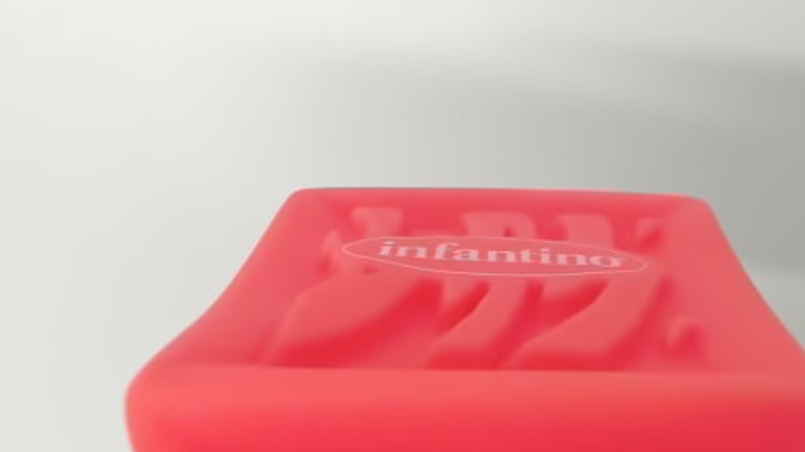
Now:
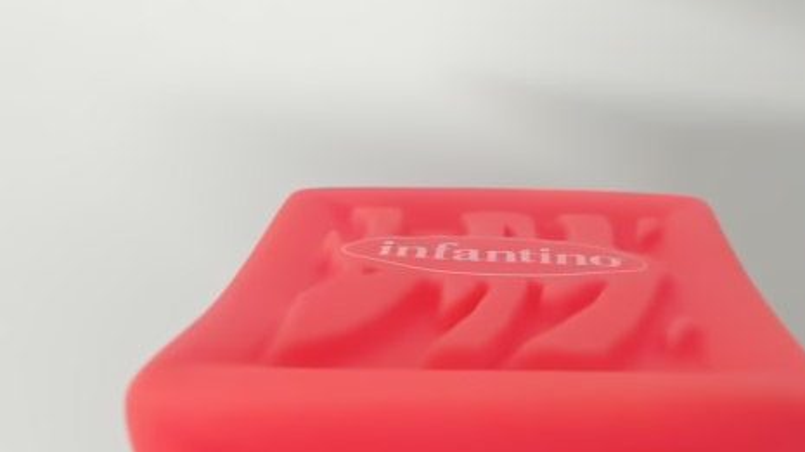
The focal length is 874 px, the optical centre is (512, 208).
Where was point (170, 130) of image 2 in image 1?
[181, 57]
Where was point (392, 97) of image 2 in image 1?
[356, 11]
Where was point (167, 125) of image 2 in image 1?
[178, 53]
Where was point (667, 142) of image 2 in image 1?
[584, 26]
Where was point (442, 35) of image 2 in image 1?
out of view
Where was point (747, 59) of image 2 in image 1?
out of view
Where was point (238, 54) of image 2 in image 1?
out of view
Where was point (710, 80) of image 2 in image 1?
out of view
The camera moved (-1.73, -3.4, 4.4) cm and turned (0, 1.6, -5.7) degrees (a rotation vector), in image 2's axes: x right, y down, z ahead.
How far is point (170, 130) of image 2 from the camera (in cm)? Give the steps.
Match in image 1: (181, 57)
Lens distortion: small
Corrected for the turn = (181, 57) rotated by (0, -1.6, 5.7) degrees = (170, 22)
Disparity in y = 22 − 130 = -108 px
Pixels from centre = 22 − 208 = -186 px
Depth = (focal length × move down − pixels from centre × move ahead) / disparity = (874 × (-3.4) − (-186) × 4.4) / (-108) = (-2971.6 − (-818.4)) / (-108) = -2153.2 / (-108) = 19.9 cm
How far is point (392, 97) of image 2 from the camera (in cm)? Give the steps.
Match in image 1: (356, 11)
Lens distortion: small
Corrected for the turn = (356, 11) rotated by (0, -1.6, 5.7) degrees = (351, -6)
Disparity in y = -6 − 97 = -103 px
Pixels from centre = -6 − 208 = -214 px
Depth = (focal length × move down − pixels from centre × move ahead) / disparity = (874 × (-3.4) − (-214) × 4.4) / (-103) = (-2971.6 − (-941.6)) / (-103) = -2030 / (-103) = 19.7 cm
